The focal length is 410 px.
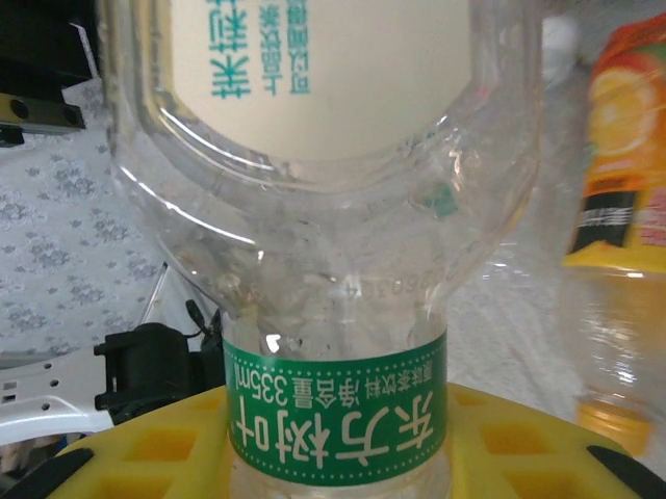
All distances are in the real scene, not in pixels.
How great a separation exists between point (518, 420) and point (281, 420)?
1.66 inches

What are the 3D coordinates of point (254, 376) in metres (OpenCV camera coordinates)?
(-0.013, 0.021, 0.068)

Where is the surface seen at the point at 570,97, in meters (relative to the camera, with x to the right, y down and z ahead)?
(0.155, -0.100, 0.264)

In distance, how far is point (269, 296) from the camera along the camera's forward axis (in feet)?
0.24

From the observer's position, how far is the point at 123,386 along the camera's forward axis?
0.34m

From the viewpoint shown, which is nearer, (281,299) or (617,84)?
(281,299)

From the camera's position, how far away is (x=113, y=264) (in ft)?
2.08

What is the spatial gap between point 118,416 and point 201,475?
0.33 metres

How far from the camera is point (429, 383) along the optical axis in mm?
70

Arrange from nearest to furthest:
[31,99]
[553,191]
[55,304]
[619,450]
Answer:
[619,450] < [31,99] < [553,191] < [55,304]

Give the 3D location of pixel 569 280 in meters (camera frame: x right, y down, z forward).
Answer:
(0.116, 0.015, 0.199)

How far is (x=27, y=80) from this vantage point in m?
0.14

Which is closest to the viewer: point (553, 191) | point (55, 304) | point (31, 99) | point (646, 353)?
point (31, 99)

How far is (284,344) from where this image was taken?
6.7 cm

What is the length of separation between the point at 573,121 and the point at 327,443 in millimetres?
275

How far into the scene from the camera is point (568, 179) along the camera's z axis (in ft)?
0.84

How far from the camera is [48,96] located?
142 mm

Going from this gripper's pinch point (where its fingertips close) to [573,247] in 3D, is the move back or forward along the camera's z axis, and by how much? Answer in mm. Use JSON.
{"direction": "forward", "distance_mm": 106}

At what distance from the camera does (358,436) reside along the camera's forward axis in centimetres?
6.4

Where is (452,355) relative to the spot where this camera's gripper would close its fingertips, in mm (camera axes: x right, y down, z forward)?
(83, 40, 197)

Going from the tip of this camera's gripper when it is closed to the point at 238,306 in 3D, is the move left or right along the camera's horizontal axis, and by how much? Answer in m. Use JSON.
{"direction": "left", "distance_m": 0.018}

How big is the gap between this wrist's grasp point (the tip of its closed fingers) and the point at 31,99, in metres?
0.14

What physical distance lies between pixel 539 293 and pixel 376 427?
0.23 metres

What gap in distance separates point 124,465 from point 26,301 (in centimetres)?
67.3

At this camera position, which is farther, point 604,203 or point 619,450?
point 604,203

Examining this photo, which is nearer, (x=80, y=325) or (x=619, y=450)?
(x=619, y=450)

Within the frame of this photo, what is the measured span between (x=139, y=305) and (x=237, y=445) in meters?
0.70
